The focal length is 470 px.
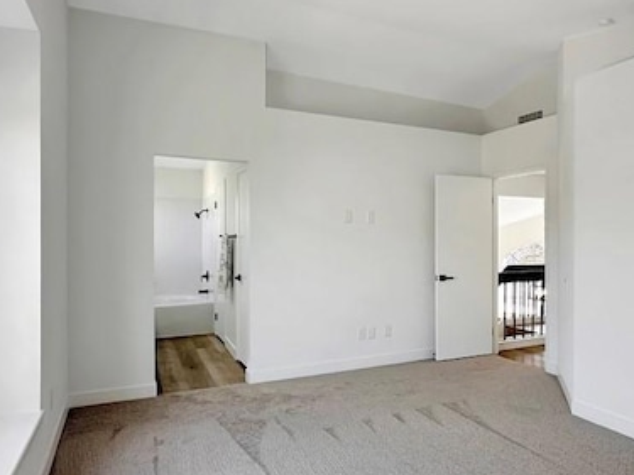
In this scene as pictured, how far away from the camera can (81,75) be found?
12.3 ft

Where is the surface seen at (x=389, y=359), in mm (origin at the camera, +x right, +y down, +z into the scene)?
(759, 1238, 4878)

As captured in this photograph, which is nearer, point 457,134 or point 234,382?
point 234,382

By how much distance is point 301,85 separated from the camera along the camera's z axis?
15.9 feet

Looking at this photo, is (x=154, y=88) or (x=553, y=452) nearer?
(x=553, y=452)

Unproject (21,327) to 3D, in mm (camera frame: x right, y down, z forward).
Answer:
(-1396, 419, 2348)

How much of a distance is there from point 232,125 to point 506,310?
494cm

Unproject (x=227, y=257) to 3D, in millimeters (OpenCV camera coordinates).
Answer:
(-961, 210, 5244)

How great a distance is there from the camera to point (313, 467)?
2.79 metres

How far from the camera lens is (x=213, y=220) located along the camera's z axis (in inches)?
253

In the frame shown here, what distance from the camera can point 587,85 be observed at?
339 centimetres

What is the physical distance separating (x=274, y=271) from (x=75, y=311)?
161 centimetres

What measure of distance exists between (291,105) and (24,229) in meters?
3.00

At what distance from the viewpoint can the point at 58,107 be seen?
118 inches

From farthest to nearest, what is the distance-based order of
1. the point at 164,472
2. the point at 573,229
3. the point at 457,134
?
the point at 457,134, the point at 573,229, the point at 164,472

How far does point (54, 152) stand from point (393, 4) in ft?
8.39

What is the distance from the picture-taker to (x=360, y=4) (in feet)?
11.7

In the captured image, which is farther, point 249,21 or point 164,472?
point 249,21

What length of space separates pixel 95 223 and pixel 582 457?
3768 mm

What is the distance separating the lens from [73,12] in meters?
3.71

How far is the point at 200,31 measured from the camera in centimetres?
404

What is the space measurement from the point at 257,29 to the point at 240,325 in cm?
278

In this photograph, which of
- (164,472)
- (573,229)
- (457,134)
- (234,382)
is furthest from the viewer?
(457,134)
